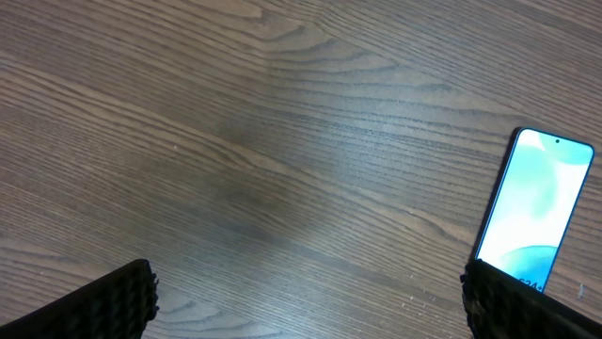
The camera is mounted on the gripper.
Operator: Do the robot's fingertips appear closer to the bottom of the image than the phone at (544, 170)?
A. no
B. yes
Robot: B.
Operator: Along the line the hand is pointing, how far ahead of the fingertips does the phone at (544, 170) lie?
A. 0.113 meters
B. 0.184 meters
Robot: B.
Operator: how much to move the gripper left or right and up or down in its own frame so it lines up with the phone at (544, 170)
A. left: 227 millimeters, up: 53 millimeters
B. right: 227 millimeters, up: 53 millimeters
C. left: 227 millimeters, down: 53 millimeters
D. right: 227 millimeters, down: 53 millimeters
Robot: D.
